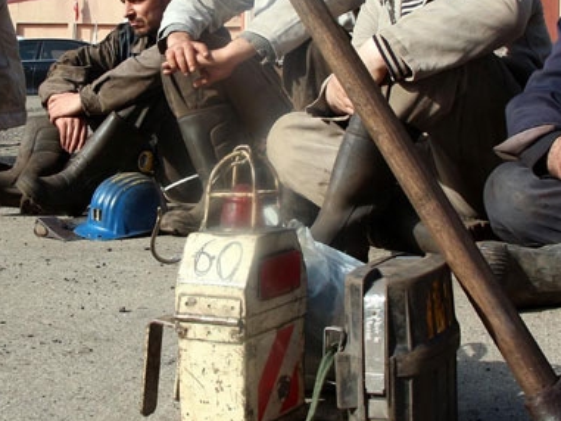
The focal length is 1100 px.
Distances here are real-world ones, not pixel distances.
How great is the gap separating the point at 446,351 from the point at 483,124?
5.69ft

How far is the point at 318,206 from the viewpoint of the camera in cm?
415

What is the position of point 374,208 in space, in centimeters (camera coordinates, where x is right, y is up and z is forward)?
(30, 1, 350)

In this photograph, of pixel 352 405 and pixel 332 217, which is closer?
pixel 352 405

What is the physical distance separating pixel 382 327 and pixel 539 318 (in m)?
1.33

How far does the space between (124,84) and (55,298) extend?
70.5 inches

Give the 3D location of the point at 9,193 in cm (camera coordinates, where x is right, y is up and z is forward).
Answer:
(-143, 9, 581)

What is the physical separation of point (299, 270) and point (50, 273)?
2.09m

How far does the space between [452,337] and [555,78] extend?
1415 millimetres

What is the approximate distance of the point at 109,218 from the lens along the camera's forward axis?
16.4 ft

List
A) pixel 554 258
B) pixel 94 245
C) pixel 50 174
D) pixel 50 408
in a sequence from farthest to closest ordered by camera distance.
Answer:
pixel 50 174, pixel 94 245, pixel 554 258, pixel 50 408

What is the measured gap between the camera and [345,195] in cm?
345

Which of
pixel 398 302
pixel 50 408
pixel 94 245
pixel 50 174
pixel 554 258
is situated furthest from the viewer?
pixel 50 174

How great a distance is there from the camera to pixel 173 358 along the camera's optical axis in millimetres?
2904

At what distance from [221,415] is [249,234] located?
14.2 inches

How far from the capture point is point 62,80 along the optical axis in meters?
5.91

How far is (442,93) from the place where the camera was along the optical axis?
3.50m

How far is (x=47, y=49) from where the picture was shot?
34.6m

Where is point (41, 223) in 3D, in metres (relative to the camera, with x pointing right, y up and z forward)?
(-1.12, -0.06, 5.17)

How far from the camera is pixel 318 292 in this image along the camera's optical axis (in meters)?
2.52

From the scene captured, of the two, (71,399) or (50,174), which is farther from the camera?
(50,174)

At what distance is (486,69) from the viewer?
12.1ft
